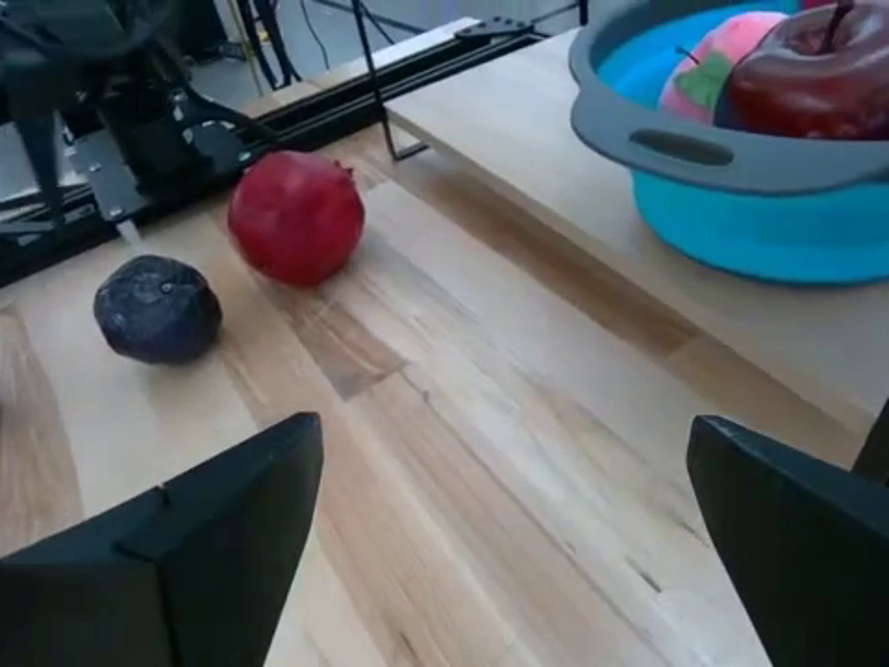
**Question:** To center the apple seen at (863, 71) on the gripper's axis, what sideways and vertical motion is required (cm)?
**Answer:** It's 11.7 centimetres to the right and 6.8 centimetres up.

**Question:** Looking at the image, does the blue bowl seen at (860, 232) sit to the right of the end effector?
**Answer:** Yes.

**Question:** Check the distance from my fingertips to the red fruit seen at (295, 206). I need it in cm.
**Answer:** Around 27.3 centimetres, I'd say.

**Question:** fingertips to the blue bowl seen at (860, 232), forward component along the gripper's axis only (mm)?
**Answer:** Around 114 millimetres to go.

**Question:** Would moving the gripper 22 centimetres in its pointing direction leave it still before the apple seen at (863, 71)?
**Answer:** No.

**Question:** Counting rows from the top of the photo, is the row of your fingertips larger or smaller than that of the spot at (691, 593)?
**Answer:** The row number is smaller for the fingertips.

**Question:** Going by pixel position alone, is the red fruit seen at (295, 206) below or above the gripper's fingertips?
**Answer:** The red fruit seen at (295, 206) appears above the gripper's fingertips in the picture.

